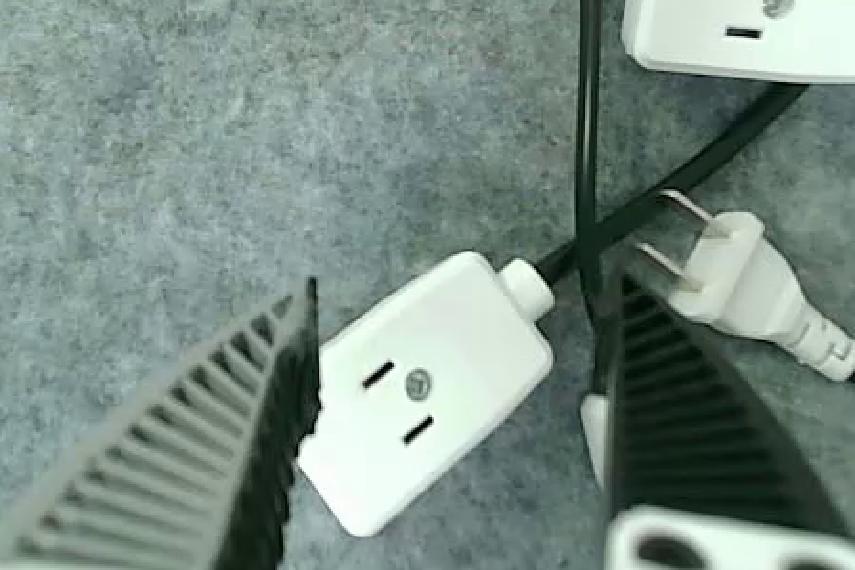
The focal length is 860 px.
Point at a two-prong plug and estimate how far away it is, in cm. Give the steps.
Location: (737, 284)
Edges: (735, 336), (772, 246)
Size in pixels = sqrt((772 - 735)^2 + (336 - 246)^2) = 97 px
Physical size ≈ 1.9 cm
Depth = focal length * physical size / size in pixels = 860 * 1.9 / 97 = 16.8 cm
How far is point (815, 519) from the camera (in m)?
0.082
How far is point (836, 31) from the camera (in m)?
0.162
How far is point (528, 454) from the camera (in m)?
0.173
